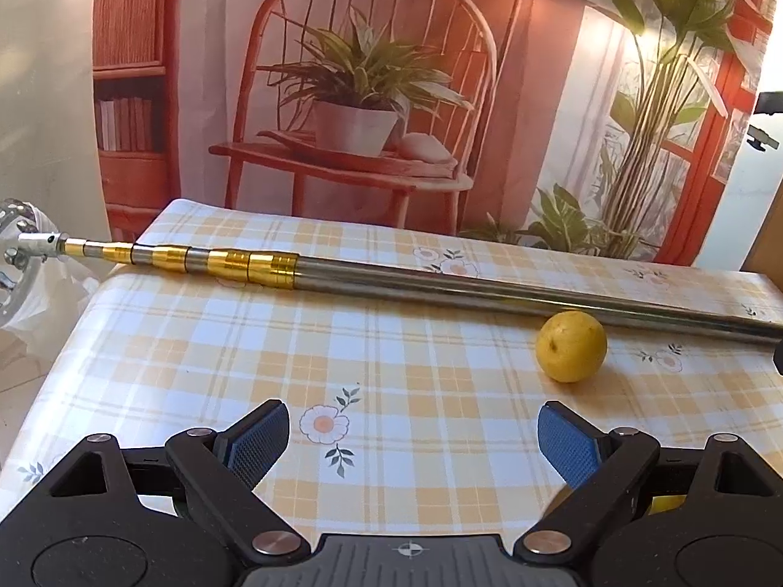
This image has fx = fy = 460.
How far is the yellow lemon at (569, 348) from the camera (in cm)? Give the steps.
Actual size ≈ 5.7 cm
Opposite edges: (551, 379), (590, 314)
Apparent size = √((590 − 551)² + (379 − 314)²) = 76 px
Distance from the camera = focal length × actual size ÷ apparent size = 460 × 5.7 ÷ 76 = 34.5 cm
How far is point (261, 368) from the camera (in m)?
0.311
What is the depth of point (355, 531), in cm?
22.6
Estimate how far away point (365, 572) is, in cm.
5.5
